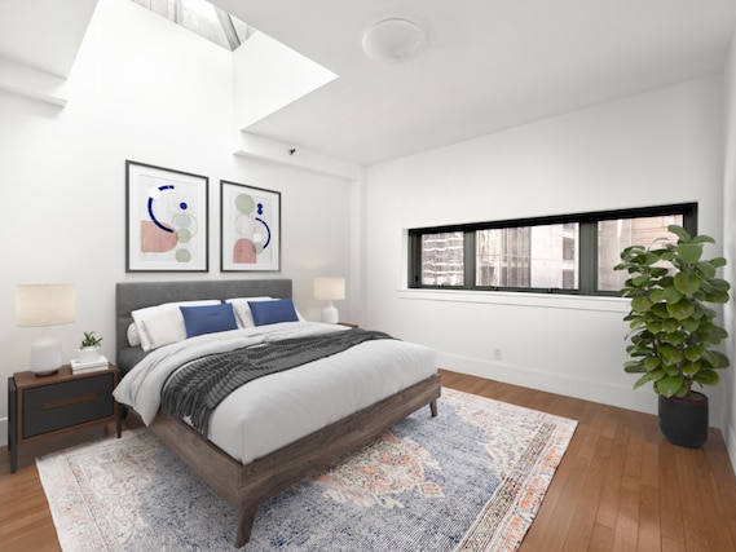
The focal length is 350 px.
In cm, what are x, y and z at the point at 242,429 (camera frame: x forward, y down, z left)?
(155, 68, 55)

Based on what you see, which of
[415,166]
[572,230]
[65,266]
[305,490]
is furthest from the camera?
[415,166]

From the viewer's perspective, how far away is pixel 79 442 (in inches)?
96.6

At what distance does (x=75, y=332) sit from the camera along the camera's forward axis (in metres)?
2.84

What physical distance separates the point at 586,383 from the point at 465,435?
1.42 m

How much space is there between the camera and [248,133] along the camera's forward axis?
3.80m

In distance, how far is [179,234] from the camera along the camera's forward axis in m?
3.38

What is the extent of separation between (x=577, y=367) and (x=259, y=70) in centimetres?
415

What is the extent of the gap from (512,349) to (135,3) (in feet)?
15.6

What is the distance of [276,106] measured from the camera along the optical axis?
10.6 ft

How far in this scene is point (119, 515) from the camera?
1741 millimetres

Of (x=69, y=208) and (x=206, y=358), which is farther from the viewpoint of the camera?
(x=69, y=208)

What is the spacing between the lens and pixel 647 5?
1.84 metres

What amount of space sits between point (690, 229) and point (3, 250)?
17.0ft

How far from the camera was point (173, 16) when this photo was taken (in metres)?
3.42

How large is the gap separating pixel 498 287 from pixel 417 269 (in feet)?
3.82

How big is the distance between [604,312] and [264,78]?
12.5 ft

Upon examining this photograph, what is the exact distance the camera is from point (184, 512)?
1.75 meters

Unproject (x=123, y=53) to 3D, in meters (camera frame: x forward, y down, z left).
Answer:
(3.05, -1.90, 2.08)

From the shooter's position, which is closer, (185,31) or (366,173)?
(185,31)

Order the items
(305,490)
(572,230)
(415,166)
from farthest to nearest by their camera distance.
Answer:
(415,166), (572,230), (305,490)

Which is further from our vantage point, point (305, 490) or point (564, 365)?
point (564, 365)

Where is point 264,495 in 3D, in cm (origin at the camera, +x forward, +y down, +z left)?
(161, 101, 47)
